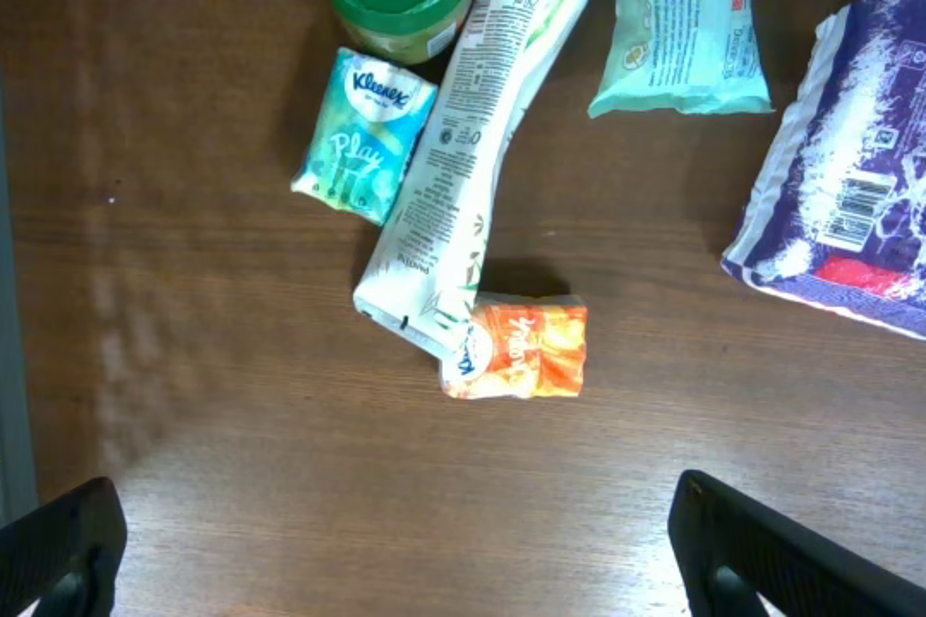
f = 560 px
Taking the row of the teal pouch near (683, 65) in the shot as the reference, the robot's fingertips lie below it.
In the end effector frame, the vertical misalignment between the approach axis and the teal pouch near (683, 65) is 2.4 inches up.
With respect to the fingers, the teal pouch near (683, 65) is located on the right.
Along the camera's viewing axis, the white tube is 10.9 inches out.
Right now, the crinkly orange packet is 8.2 inches from the gripper tips.
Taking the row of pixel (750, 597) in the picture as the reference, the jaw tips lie above it.
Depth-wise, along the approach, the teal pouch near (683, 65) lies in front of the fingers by 7.7 inches.
